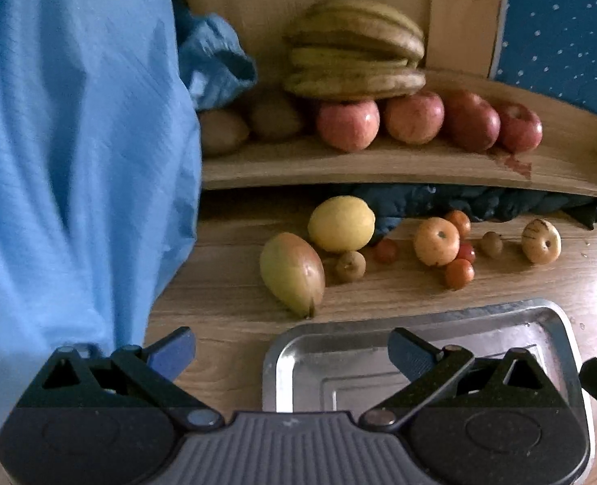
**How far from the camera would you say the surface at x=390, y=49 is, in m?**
0.224

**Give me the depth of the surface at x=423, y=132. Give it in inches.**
10.4

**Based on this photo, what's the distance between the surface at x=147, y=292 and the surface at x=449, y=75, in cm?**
38.7

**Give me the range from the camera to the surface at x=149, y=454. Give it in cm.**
4.1

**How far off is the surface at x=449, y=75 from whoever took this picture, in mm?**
273

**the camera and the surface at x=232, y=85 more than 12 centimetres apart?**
Yep

